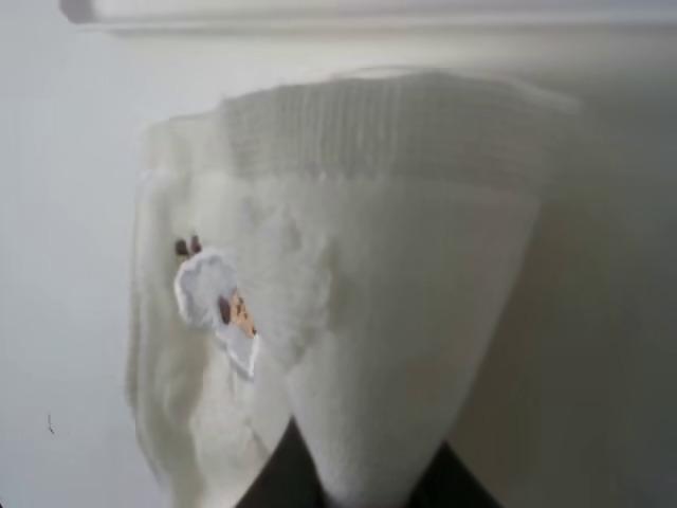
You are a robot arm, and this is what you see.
Point x=650, y=310 is how far from the camera? Report lengths in centimeters. Answer: approximately 13.0 cm
Now determine: point x=510, y=465 or point x=610, y=304, which is farther from the camera? Answer: point x=510, y=465
Of point x=490, y=455 and point x=622, y=84, which is a longer way from the camera? Answer: point x=490, y=455
Estimate the camera's range to point x=583, y=100. Report lengths in centimeters. Answer: approximately 13.7 cm
In the actual world, point x=650, y=310 is how far from point x=583, y=100? Report lengths in centimeters. Answer: approximately 4.6 cm
distance from camera to point x=662, y=367? Report lengths in centimeters. Answer: approximately 12.9 cm
